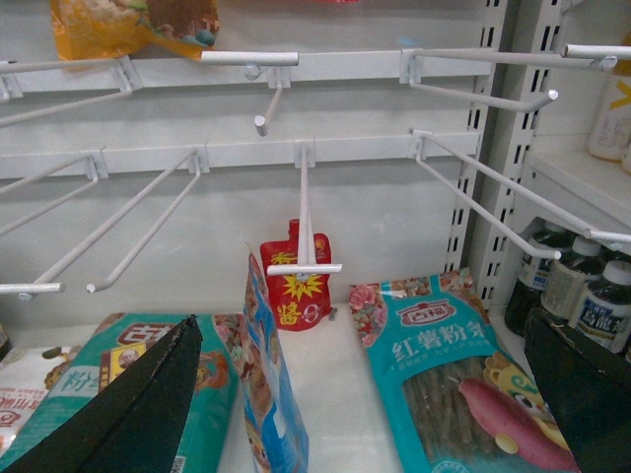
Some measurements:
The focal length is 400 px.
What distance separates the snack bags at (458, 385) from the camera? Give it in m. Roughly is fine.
Roughly 0.44 m.

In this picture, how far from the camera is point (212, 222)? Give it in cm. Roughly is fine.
Somewhere near 55 cm.

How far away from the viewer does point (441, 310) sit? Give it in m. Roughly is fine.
Somewhere near 0.56 m.

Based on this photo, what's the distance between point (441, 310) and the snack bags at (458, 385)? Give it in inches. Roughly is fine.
roughly 5 in

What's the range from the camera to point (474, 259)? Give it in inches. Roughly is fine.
I'd say 26 in.

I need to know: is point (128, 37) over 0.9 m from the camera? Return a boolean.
false

